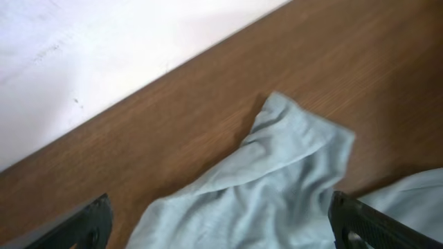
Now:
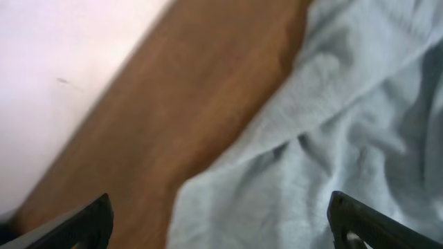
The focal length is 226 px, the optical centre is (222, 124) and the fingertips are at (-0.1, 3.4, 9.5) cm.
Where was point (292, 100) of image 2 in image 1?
[235, 165]
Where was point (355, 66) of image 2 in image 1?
[272, 155]
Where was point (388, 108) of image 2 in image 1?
[283, 182]
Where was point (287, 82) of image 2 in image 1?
[235, 152]
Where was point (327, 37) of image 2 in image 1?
[261, 136]
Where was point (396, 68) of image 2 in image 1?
[289, 162]
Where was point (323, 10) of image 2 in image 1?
[263, 120]
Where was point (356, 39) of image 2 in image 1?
[275, 142]
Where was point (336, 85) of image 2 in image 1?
[260, 163]
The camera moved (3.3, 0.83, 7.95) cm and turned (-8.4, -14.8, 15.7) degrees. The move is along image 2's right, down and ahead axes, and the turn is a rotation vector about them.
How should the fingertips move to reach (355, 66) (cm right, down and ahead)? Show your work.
Same point in image 1: (272, 155)
Lens distortion: small
With the camera's turn undone = (272, 155) rotated by (8.4, 14.8, -15.7) degrees = (340, 99)
Disparity in y = 99 − 66 = 33 px
Pixels from centre = 99 − 124 = -25 px
Depth = (focal length × move down − pixels from centre × move ahead) ÷ disparity = (226 × 0.83 − (-25) × 7.95) ÷ 33 = (187.58 − (-198.75)) ÷ 33 = 386.33 ÷ 33 = 11.7 cm
Right of the camera ≈ 7.0 cm
Down from the camera ≈ -3.1 cm
From the fingertips = (right, down, depth) − fingertips = (7.0, -3.1, 11.7) − (-0.1, 3.4, 9.5) = (7.1, -6.5, 2.2) cm
Between the fingers? no
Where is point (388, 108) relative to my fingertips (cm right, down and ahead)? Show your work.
Same point in image 1: (283, 182)
Lens distortion: small, but there's too little parallax to triangulate reliably
Depth ≈ 11.6 cm
Right of the camera ≈ 8.7 cm
Down from the camera ≈ -0.8 cm
From the fingertips = (right, down, depth) − fingertips = (8.7, -0.8, 11.6) − (-0.1, 3.4, 9.5) = (8.8, -4.2, 2.1) cm
Between the fingers? no
